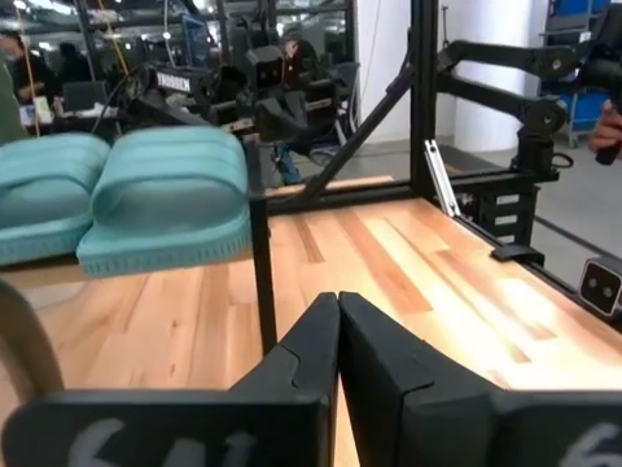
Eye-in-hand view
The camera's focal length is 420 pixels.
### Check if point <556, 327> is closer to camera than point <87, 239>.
No

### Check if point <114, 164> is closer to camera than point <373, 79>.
Yes

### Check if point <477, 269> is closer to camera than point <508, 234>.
Yes

